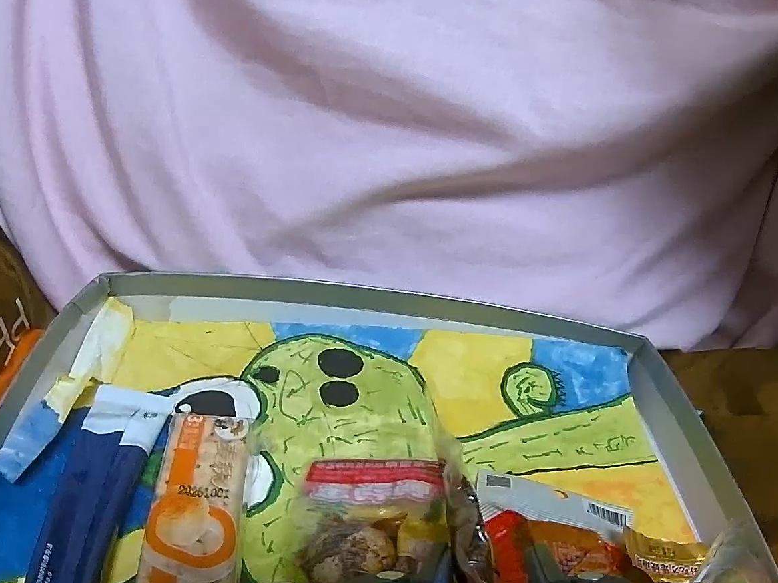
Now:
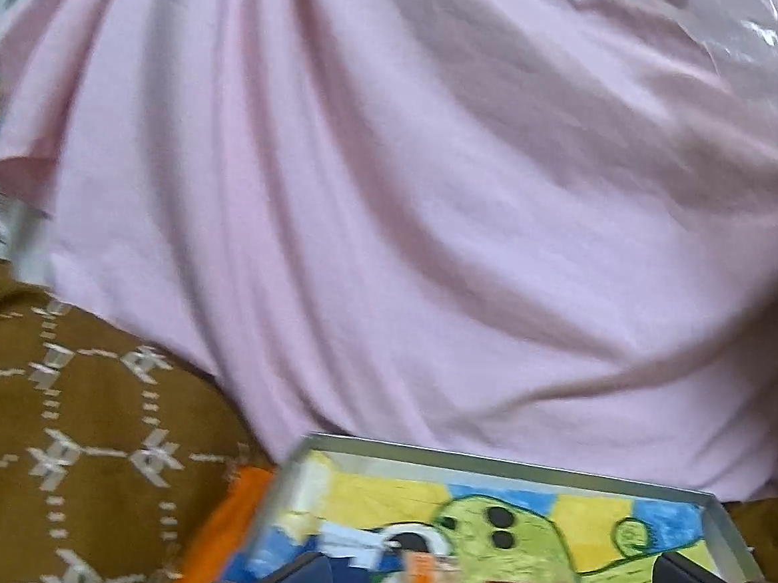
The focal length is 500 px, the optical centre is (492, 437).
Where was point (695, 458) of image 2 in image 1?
[620, 287]
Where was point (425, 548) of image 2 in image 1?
[227, 411]
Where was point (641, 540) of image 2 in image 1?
[543, 394]
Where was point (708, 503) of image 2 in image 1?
[639, 349]
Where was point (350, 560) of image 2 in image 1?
[121, 436]
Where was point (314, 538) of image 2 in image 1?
[85, 411]
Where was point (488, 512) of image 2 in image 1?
[323, 356]
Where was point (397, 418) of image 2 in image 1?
[205, 240]
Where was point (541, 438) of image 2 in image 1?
[401, 253]
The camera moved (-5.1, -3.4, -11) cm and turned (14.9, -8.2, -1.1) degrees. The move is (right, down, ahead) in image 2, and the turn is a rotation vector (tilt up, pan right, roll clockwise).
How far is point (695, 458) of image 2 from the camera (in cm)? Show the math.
In image 1: (620, 287)
Lens distortion: too large to triangulate
Depth ≈ 42.8 cm
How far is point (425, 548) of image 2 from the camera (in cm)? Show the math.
In image 1: (227, 411)
Lens distortion: too large to triangulate
Depth ≈ 34.7 cm
